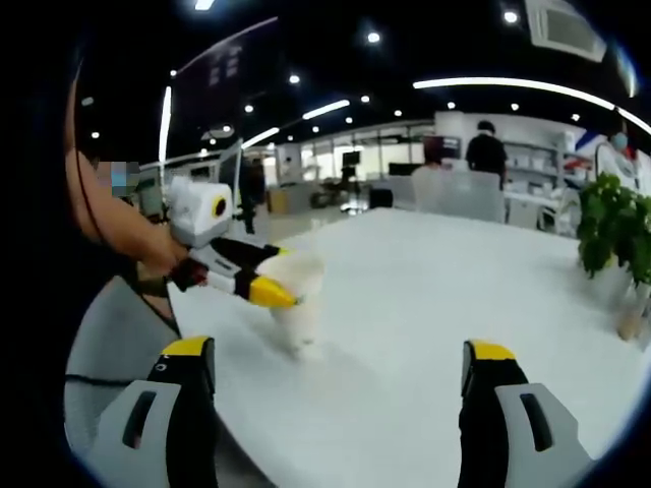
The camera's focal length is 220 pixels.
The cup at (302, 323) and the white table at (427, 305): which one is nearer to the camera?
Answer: The cup.
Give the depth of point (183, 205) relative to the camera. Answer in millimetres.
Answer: 190 mm.
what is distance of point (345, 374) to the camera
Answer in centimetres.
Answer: 24.1 cm.
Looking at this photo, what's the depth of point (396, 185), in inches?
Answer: 99.4 in.
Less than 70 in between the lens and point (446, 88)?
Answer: No.
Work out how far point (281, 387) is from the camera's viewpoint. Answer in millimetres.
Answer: 222 mm.
